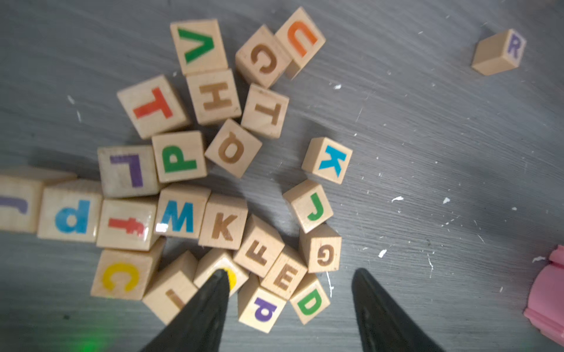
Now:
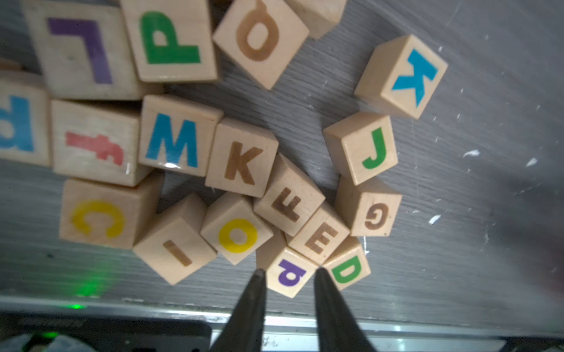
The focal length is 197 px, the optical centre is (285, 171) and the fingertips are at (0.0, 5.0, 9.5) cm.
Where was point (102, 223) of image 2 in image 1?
[123, 280]
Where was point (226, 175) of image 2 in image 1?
[213, 235]
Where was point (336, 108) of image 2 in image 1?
[290, 178]
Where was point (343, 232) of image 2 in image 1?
[302, 270]
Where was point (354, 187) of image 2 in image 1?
[305, 234]
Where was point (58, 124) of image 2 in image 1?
[105, 214]
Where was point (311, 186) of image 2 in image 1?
[273, 237]
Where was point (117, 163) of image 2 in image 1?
[139, 235]
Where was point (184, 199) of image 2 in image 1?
[180, 256]
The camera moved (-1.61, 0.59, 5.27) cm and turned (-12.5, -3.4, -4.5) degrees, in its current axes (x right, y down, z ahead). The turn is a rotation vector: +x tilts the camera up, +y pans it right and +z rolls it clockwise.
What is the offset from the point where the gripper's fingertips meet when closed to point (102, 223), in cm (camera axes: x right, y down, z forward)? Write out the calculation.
Same point in image 1: (123, 280)
Lens distortion: small
Corrected for the turn = (123, 280) rotated by (12.5, 3.4, 4.5) degrees = (148, 215)
Disparity in x = 148 - 102 = 46 px
Pixels from centre = 148 - 285 = -137 px
Depth = (focal length · move right - pixels from centre · move ahead) / disparity = (197 · (-1.61) - (-137) · 5.27) / 46 = (-317.17 - (-721.99)) / 46 = 404.82 / 46 = 8.8 cm
Right of the camera = (x - centre x) · depth / focal length = (102 - 285) · 8.8 / 197 = -8.2 cm
Down from the camera = (y - centre y) · depth / focal length = (223 - 171) · 8.8 / 197 = 2.3 cm
From the fingertips = (right, down, depth) - fingertips = (-8.2, 2.3, 8.8) - (0.0, 5.0, 9.5) = (-8.2, -2.7, -0.7) cm
Between the fingers? no
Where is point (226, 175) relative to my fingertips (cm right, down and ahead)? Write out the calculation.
Same point in image 1: (213, 235)
Lens distortion: small
Corrected for the turn = (213, 235) rotated by (12.5, 3.4, 4.5) degrees = (226, 184)
Disparity in y = 184 - 175 = 9 px, too small to triangulate
Estimated depth ≈ 9.5 cm
Right of the camera = (x - centre x) · depth / focal length = (226 - 285) · 9.5 / 197 = -2.8 cm
Down from the camera = (y - centre y) · depth / focal length = (175 - 171) · 9.5 / 197 = 0.2 cm
From the fingertips = (right, down, depth) - fingertips = (-2.8, 0.2, 9.5) - (0.0, 5.0, 9.5) = (-2.8, -4.8, 0.0) cm
Between the fingers? no
